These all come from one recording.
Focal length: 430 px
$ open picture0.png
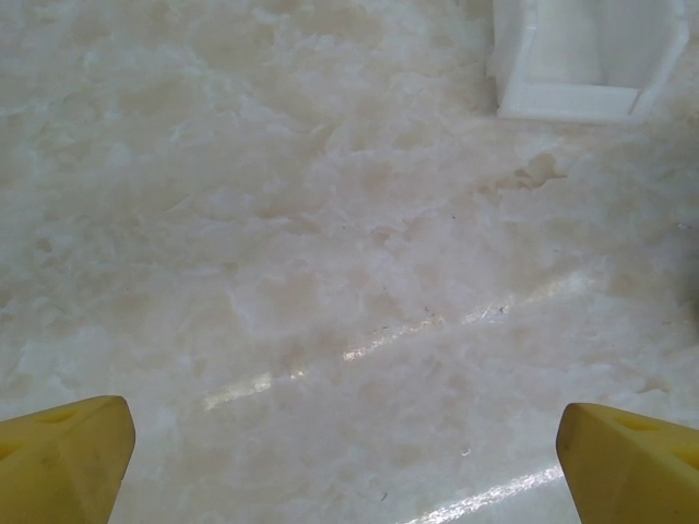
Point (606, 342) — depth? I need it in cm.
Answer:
33.8
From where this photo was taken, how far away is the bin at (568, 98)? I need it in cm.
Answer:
33.7
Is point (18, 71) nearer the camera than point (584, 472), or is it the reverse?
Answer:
point (584, 472)
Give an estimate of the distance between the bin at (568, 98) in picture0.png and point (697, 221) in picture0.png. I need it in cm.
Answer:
15.7
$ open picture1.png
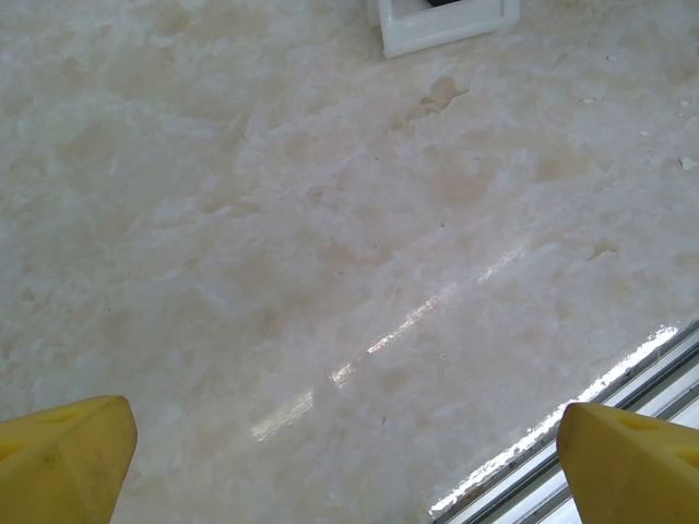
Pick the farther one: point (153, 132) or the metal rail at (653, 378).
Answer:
point (153, 132)
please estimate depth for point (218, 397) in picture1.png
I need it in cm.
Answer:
34.3
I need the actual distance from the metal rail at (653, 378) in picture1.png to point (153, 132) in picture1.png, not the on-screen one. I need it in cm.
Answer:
47.2
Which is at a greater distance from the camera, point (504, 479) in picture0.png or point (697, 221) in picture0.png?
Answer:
point (697, 221) in picture0.png
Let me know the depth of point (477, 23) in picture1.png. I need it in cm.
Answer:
36.9
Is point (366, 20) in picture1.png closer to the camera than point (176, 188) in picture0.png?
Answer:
no
